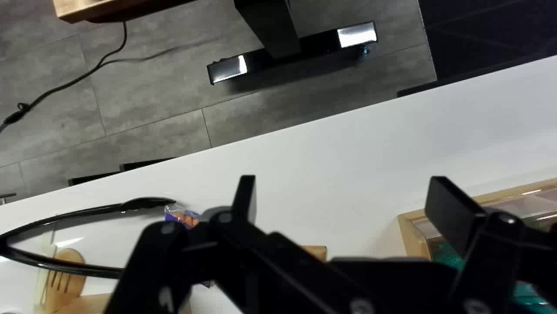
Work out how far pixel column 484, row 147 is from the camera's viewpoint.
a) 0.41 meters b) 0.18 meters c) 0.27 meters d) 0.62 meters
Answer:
a
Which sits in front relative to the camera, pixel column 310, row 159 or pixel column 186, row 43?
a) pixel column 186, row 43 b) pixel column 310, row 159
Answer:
b
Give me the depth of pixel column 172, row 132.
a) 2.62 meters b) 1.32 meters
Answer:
b
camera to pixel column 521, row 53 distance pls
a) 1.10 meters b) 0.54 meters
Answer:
a
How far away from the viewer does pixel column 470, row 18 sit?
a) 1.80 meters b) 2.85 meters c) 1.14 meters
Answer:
c
